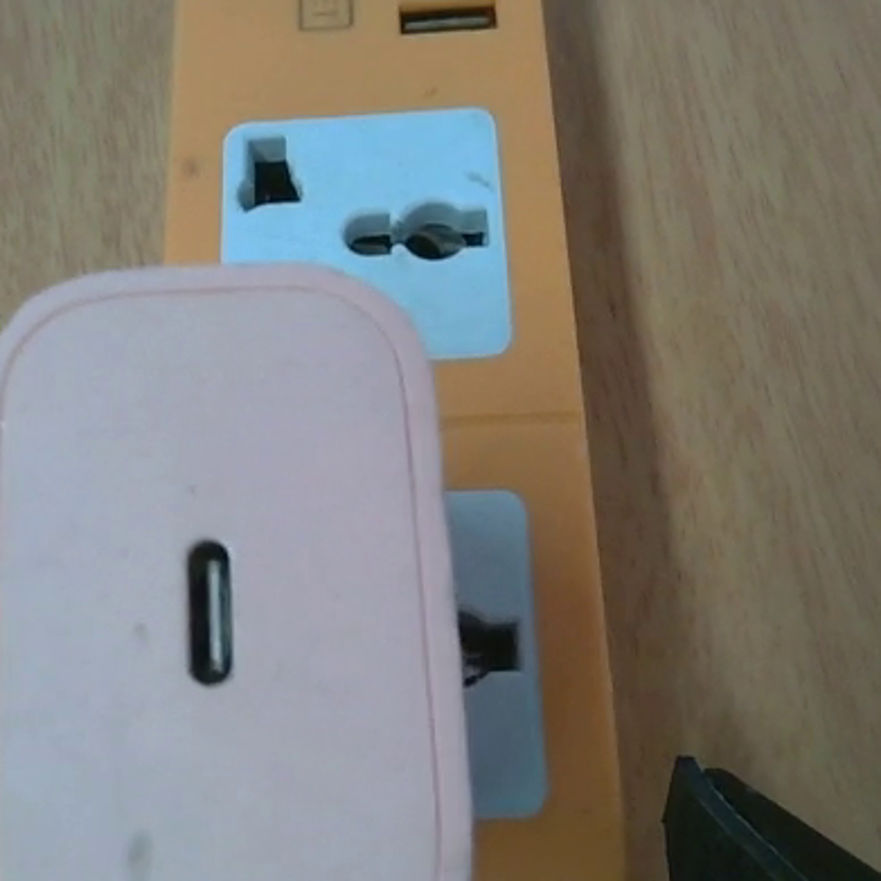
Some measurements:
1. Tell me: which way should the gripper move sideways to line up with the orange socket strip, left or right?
left
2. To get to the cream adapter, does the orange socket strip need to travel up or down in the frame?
down
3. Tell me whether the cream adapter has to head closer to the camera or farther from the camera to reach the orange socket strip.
farther
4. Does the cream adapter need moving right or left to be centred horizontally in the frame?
right
